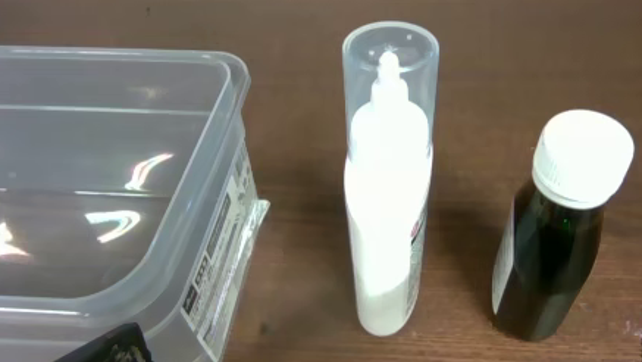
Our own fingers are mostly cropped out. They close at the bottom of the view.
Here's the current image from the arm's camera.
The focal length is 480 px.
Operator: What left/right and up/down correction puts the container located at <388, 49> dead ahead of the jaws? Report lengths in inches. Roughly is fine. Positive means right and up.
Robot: +0, +2
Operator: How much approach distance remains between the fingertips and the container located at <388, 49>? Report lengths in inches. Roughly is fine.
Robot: 3
